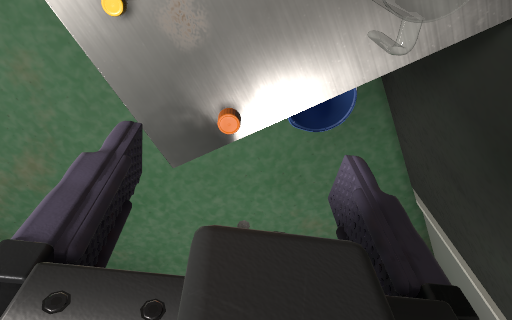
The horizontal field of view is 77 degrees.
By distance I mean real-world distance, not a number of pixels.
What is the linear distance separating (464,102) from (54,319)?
92.6 centimetres

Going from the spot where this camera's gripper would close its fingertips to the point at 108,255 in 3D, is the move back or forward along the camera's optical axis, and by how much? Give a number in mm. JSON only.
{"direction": "back", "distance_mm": 47}

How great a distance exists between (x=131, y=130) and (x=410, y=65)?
1.100 metres

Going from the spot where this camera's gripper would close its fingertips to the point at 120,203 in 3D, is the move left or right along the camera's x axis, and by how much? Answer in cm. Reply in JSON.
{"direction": "left", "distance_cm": 4.6}

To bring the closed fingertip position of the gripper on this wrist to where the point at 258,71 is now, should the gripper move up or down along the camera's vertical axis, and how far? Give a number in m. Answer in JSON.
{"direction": "up", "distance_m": 0.144}

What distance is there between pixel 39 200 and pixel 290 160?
4.594 ft

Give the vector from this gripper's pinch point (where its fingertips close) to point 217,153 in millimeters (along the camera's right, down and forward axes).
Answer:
(-191, -35, 1503)

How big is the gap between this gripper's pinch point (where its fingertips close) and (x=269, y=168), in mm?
1565

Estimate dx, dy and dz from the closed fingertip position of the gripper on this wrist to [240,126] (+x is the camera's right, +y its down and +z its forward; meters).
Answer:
(-0.021, -0.061, 0.412)

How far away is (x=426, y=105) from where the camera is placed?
3.451 feet

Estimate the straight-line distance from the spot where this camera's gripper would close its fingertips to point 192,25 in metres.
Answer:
0.388

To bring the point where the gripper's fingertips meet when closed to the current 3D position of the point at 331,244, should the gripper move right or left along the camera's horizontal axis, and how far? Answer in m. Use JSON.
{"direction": "right", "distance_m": 0.020}

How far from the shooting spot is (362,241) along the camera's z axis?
0.417ft

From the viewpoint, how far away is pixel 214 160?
1.684 metres

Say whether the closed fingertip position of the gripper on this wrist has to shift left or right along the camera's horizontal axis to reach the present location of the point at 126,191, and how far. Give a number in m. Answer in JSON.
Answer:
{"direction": "left", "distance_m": 0.046}

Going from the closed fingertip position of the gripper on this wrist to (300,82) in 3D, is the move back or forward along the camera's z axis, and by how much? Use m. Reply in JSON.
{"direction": "forward", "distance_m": 0.372}

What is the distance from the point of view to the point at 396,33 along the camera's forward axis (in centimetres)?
49.3

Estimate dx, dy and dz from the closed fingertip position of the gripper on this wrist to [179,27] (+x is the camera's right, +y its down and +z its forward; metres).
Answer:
(-0.107, -0.198, 0.322)

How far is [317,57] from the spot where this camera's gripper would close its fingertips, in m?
0.401

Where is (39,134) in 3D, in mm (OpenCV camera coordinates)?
(-1053, -124, 1574)
